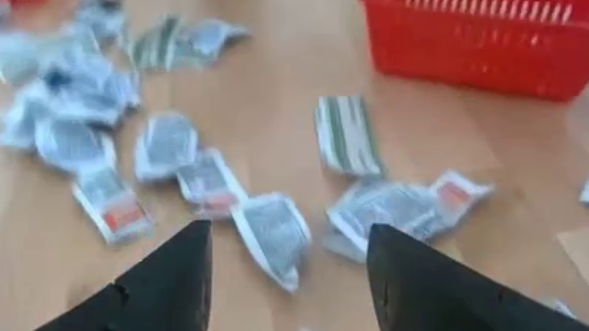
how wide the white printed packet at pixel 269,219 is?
The width of the white printed packet at pixel 269,219 is 1.2 in.
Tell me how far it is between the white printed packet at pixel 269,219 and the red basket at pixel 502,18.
The 3D distance between the white printed packet at pixel 269,219 and the red basket at pixel 502,18 comes to 7.0 in.
